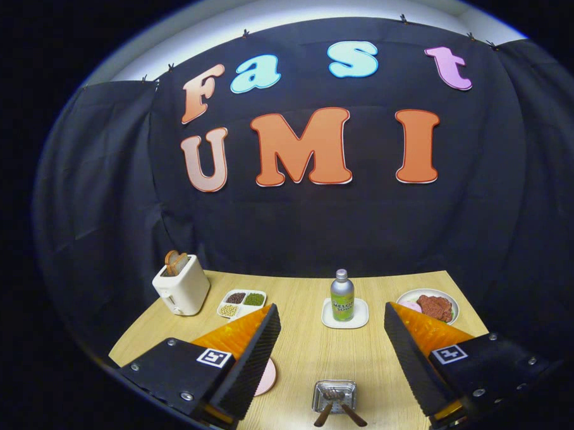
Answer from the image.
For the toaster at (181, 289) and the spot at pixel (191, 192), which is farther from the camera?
It's the spot at pixel (191, 192).
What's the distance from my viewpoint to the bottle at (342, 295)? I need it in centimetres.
44 cm from the camera.
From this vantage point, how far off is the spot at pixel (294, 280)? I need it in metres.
0.74 m or so.
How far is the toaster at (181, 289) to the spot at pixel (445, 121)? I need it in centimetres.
That's roughly 104 cm.
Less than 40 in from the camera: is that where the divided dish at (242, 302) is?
Yes.
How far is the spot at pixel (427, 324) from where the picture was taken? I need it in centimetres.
Roughly 8 cm.
